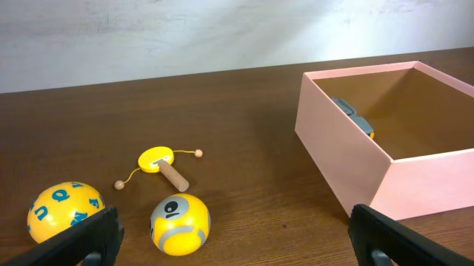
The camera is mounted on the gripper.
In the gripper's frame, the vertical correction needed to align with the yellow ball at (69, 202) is 84 mm down.
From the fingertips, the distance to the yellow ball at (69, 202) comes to 205 mm.
